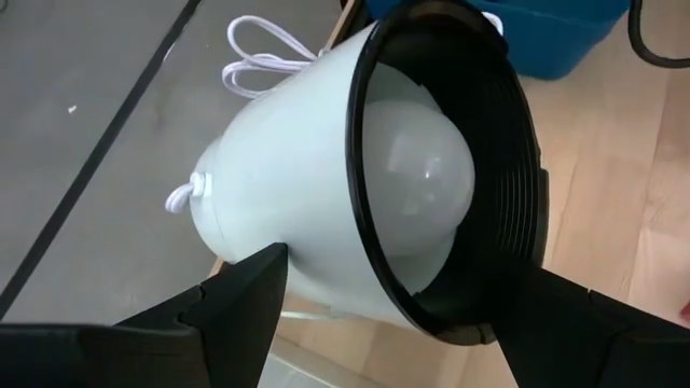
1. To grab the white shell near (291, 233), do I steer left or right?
Left
